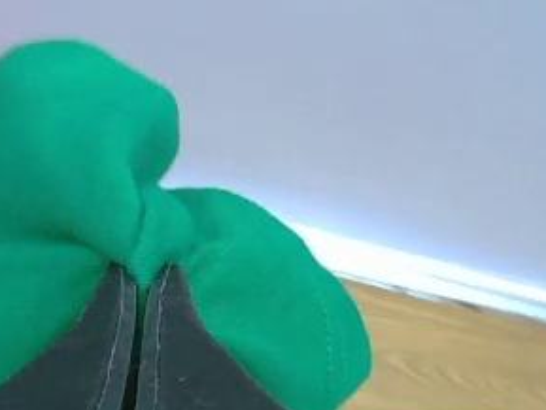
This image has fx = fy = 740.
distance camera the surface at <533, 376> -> about 26.7 inches
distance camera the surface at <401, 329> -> about 25.7 inches
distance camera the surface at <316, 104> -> about 20.6 inches
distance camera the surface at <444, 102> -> about 20.2 inches
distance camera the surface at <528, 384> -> about 26.5 inches
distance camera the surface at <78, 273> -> about 5.9 inches
